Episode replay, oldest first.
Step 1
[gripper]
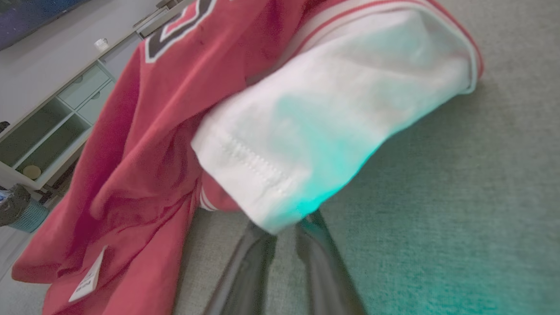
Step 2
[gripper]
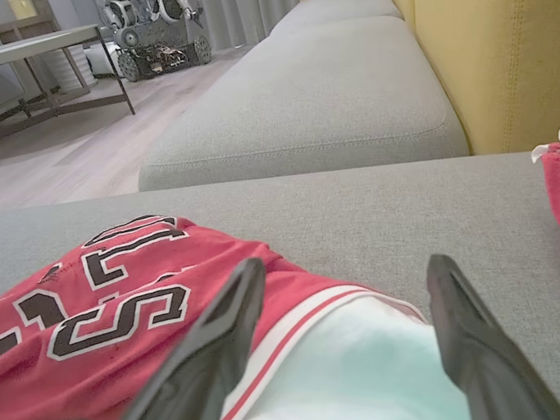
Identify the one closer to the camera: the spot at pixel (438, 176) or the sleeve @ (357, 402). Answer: the sleeve @ (357, 402)
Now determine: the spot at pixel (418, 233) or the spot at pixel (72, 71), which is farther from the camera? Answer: the spot at pixel (72, 71)
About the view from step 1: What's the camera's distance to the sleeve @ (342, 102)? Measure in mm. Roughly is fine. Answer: 81 mm
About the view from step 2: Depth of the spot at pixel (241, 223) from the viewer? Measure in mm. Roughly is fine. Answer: 383 mm
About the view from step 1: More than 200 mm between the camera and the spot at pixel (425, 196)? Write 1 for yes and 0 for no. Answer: 0
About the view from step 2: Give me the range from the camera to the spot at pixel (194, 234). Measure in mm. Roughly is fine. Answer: 272 mm
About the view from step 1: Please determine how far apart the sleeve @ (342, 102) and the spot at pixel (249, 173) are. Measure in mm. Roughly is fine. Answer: 40 mm
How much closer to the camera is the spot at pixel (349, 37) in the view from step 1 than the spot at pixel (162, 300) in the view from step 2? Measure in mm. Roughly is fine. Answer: 134 mm
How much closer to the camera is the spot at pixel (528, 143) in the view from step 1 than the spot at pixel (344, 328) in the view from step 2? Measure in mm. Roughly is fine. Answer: 101 mm
